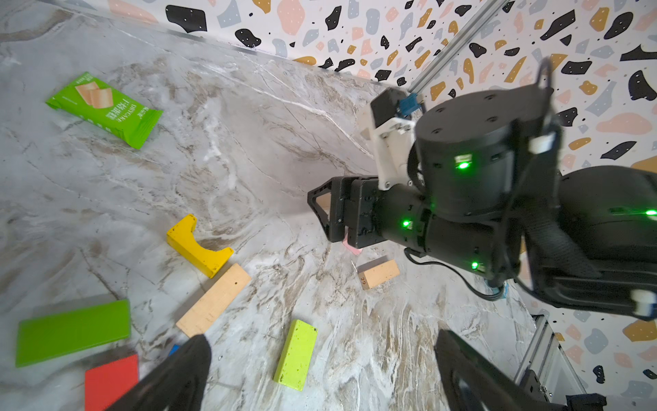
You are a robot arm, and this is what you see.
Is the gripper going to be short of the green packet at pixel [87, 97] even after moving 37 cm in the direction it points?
no
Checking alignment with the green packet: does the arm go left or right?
left
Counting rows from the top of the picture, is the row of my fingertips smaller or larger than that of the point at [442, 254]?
larger
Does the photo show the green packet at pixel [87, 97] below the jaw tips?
no
